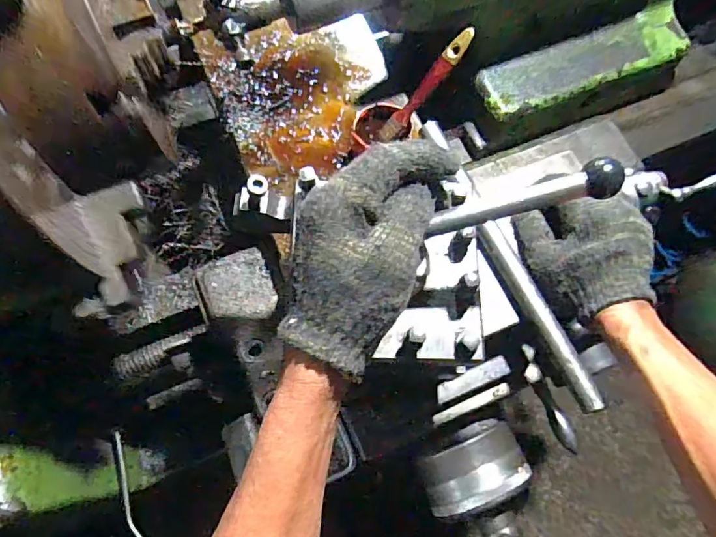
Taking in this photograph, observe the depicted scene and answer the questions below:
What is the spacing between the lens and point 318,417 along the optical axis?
286 mm

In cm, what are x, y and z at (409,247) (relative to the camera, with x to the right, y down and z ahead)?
(2.8, -1.1, 27.0)

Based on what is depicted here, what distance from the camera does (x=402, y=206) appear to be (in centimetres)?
27.8

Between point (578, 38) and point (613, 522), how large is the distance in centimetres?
117.1

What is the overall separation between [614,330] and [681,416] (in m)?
0.091

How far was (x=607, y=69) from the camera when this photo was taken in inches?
25.46

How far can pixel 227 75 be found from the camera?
0.608 m

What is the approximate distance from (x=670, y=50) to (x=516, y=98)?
220mm

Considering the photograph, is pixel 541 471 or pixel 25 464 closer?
pixel 25 464

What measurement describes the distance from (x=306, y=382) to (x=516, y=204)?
0.534 feet

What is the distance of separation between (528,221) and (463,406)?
0.626 feet

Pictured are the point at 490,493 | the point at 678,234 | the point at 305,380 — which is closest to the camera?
the point at 305,380

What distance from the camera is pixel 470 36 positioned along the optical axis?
18.19 inches

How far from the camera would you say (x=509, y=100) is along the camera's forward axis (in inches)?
24.73

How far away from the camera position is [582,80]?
0.642m

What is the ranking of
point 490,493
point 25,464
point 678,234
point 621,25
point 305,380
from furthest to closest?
point 678,234, point 621,25, point 25,464, point 490,493, point 305,380

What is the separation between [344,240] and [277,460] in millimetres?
128

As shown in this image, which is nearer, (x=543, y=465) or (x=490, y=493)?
(x=490, y=493)

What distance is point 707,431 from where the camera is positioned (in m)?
0.297

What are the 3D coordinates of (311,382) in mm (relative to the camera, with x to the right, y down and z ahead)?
(-26, 63, 278)

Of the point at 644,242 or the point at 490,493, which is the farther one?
the point at 490,493

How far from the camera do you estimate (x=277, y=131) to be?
58.5 centimetres

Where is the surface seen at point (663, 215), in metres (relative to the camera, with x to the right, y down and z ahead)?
(0.716, -0.124, 1.174)
